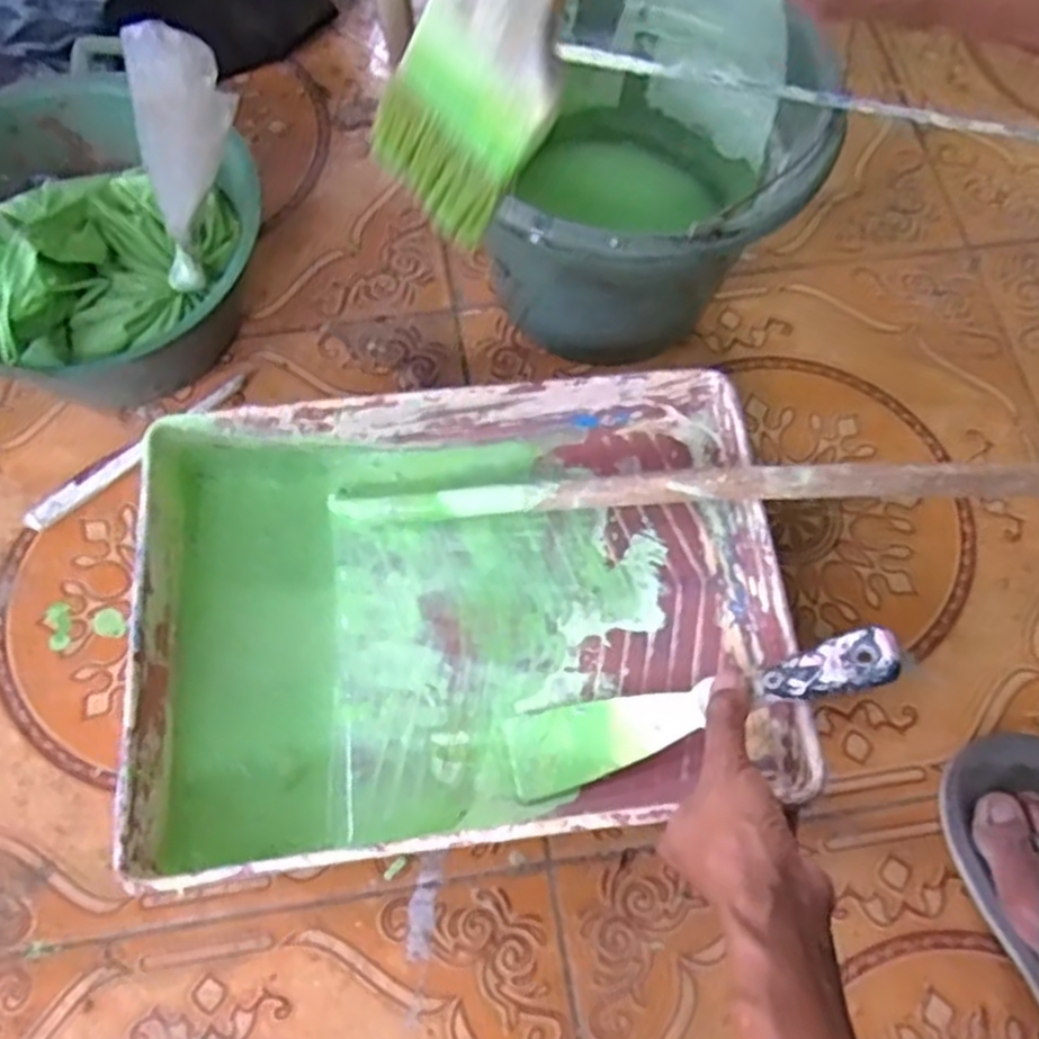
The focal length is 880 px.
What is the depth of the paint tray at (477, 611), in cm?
52.3
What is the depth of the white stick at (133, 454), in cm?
61.4
